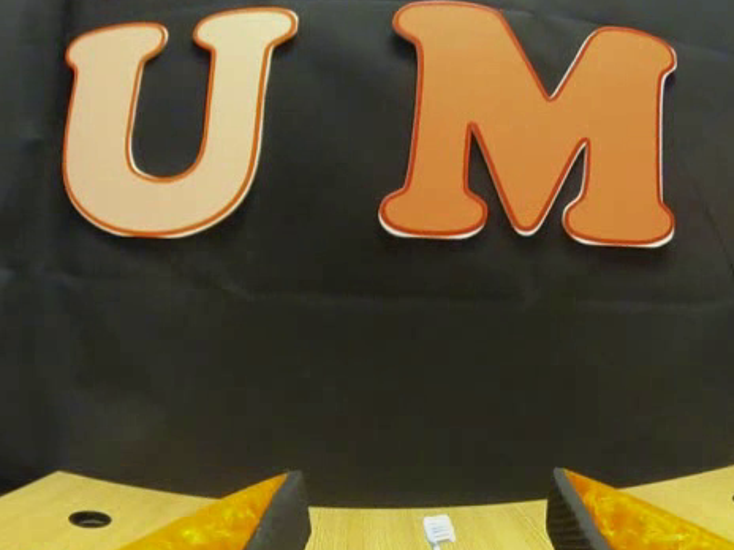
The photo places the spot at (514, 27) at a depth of 0.530 m.
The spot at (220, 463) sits 0.583 m from the camera.
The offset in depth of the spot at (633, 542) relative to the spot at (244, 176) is -0.451 m.
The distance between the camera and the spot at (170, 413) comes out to 0.572 m.
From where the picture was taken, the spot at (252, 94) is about 0.528 m away.
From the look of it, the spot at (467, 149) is 0.543 m from the camera.
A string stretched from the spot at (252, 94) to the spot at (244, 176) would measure 0.107 m.
